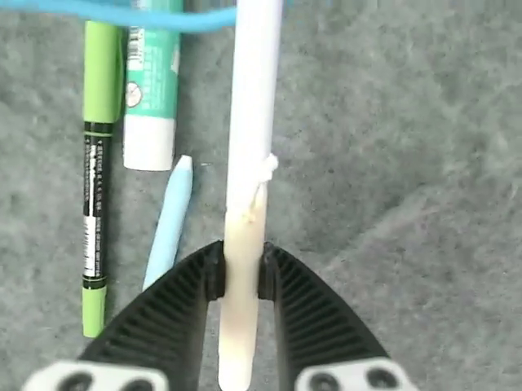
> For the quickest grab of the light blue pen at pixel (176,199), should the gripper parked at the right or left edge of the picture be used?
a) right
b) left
b
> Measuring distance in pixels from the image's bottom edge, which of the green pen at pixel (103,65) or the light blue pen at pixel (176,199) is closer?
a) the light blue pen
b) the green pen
a
